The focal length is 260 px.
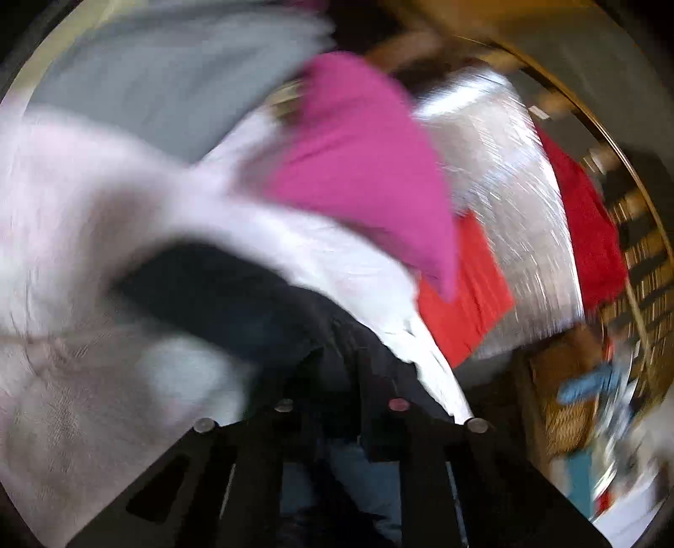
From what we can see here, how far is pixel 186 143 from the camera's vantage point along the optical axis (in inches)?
7.92

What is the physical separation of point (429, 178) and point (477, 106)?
0.571m

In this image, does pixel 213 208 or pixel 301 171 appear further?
pixel 213 208

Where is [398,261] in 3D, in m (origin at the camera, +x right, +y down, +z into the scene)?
(0.098, -0.044, 0.406)

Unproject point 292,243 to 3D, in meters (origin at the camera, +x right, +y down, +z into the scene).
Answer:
(-0.055, -0.058, 0.320)

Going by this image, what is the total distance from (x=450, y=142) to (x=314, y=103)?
60.5cm

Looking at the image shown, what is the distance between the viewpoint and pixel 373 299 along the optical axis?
1.266 ft

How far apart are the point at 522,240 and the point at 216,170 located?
0.907m

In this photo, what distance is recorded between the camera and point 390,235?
0.277m

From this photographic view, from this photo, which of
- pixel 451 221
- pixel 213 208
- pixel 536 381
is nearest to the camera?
pixel 213 208

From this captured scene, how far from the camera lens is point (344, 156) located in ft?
0.677

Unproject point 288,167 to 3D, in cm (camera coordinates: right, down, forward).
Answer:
(-4.1, -10.2, 19.9)

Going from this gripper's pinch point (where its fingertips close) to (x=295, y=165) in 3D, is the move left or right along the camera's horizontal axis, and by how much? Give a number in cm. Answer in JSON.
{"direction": "left", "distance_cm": 3.5}

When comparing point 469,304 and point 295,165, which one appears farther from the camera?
point 469,304

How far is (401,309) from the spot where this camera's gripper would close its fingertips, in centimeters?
32.1

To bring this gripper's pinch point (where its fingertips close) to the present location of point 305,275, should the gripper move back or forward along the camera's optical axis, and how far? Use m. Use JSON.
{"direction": "forward", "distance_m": 0.189}

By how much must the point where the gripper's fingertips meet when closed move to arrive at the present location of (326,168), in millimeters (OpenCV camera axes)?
(-9, -137, 72)

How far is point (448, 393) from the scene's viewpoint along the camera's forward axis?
1.931ft

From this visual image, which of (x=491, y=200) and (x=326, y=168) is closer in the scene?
(x=326, y=168)

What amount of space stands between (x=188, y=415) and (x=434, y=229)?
0.326 meters

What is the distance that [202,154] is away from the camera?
223mm

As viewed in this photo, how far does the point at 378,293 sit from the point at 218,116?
0.324 m

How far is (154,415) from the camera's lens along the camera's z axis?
0.369 feet

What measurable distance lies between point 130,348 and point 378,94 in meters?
0.359

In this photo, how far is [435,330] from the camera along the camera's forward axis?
0.668 metres

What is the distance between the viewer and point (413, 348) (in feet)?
1.609

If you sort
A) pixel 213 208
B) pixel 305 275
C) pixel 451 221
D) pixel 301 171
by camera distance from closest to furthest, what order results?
pixel 301 171, pixel 213 208, pixel 305 275, pixel 451 221
